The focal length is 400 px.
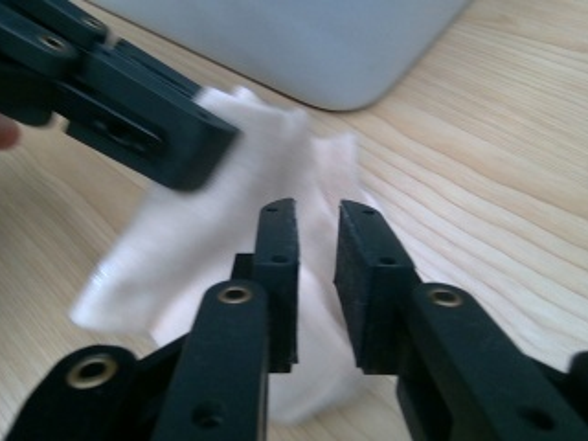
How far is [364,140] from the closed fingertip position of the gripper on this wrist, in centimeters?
9.2

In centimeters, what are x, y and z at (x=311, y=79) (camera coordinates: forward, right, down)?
(18.3, 0.8, -6.4)

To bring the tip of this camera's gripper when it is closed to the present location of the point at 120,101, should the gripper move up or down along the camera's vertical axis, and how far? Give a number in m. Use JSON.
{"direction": "up", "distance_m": 0.035}

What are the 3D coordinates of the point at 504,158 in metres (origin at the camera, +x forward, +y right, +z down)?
(0.179, 0.093, -0.027)

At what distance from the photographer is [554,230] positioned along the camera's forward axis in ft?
0.524

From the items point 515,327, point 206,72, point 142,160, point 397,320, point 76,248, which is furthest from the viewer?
point 206,72

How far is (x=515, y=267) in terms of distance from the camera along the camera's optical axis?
15.2 centimetres

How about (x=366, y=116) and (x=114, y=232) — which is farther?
(x=366, y=116)

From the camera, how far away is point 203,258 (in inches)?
4.34

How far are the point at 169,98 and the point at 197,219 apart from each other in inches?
1.26

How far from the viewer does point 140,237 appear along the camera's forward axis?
0.104 m

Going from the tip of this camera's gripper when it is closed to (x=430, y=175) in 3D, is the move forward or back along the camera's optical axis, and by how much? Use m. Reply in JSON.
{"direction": "forward", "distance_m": 0.064}

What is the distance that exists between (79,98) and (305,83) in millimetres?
118

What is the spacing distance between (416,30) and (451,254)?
0.103 meters

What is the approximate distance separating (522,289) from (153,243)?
130mm

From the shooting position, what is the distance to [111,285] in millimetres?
102

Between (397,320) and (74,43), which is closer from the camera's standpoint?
(397,320)

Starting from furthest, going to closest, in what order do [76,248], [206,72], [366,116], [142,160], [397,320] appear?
[206,72] → [366,116] → [76,248] → [142,160] → [397,320]

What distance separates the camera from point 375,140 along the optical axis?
0.618 feet

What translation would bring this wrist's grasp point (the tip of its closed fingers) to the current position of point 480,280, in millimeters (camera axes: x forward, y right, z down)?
(38, 63, 16)

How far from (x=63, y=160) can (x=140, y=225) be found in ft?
0.386

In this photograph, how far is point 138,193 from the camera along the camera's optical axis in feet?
0.589

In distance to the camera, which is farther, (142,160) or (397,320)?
(142,160)

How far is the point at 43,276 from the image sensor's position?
6.31 inches

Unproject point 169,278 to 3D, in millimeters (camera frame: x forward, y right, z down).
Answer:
(107, -34, 16)

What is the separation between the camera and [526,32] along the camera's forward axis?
225 millimetres
